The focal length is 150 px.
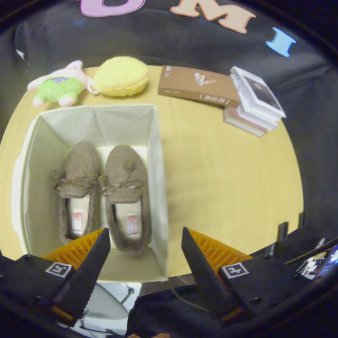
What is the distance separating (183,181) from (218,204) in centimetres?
11.4

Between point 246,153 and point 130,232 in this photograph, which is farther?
point 246,153

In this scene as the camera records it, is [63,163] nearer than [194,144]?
Yes

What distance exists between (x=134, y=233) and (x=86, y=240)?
0.17 metres

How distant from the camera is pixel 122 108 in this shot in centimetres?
20.9

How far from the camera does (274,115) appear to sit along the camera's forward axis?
0.42 metres

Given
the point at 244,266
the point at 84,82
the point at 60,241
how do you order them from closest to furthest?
the point at 244,266
the point at 60,241
the point at 84,82

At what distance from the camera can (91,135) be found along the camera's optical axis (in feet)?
0.91

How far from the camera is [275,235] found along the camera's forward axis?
0.38 m

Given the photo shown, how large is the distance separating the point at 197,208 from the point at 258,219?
0.711ft

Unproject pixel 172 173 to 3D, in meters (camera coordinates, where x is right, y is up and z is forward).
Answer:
(0.009, -0.012, 0.363)

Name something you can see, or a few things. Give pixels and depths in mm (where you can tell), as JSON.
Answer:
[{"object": "plush toy", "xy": [59, 86], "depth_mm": 282}, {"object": "box", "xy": [160, 188]}, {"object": "flat brown book", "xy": [197, 85], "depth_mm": 411}, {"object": "round wooden table", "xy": [223, 188], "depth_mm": 386}, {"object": "yellow macaron-shaped cushion", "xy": [121, 76], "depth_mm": 329}]

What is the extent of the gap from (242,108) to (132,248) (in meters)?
0.52

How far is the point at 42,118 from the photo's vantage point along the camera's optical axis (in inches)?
7.10

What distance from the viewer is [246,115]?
42.7 cm

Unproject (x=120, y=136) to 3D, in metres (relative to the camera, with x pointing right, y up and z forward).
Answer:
(-0.098, 0.077, 0.299)

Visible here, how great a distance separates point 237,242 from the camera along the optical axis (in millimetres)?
347

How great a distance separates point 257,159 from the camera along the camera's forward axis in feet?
1.48
